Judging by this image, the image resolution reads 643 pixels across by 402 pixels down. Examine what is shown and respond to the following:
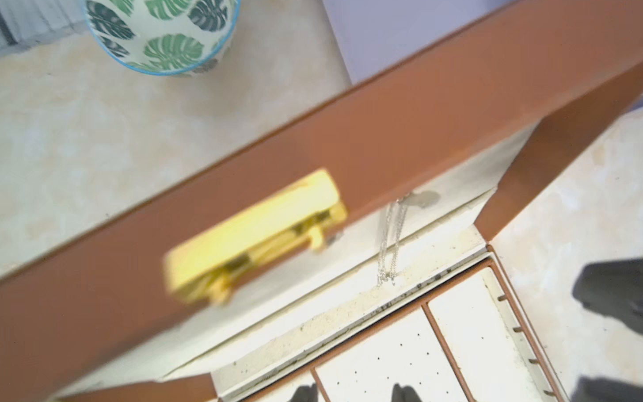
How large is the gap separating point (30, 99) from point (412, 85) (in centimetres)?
37.8

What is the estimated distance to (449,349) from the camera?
0.647 feet

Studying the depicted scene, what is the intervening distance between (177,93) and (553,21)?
30.4cm

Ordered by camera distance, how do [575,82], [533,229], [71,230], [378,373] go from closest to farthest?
[575,82], [378,373], [533,229], [71,230]

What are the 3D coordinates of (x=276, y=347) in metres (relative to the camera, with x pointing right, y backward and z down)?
(-0.031, -0.207, 0.098)

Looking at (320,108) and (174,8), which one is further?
(174,8)

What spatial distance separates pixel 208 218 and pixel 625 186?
375mm

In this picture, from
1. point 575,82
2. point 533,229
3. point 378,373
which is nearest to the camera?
point 575,82

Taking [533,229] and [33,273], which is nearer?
[33,273]

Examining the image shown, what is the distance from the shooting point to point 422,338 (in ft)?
0.658

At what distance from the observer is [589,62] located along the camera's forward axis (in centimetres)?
6.3

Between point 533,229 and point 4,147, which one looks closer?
point 533,229

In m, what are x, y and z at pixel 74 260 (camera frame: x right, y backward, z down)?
(-0.053, -0.068, 0.012)

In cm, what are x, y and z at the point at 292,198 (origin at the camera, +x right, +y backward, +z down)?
(-0.5, -6.1, 0.0)

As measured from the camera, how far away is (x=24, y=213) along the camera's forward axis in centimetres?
29.3

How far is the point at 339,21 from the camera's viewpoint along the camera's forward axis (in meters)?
0.299

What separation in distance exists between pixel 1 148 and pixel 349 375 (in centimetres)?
36.2

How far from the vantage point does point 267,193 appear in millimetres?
65

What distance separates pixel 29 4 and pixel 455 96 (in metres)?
0.384

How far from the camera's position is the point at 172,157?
0.293 metres

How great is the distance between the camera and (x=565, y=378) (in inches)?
9.57

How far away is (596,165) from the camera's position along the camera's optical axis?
0.878 feet

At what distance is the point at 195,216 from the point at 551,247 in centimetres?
31.4
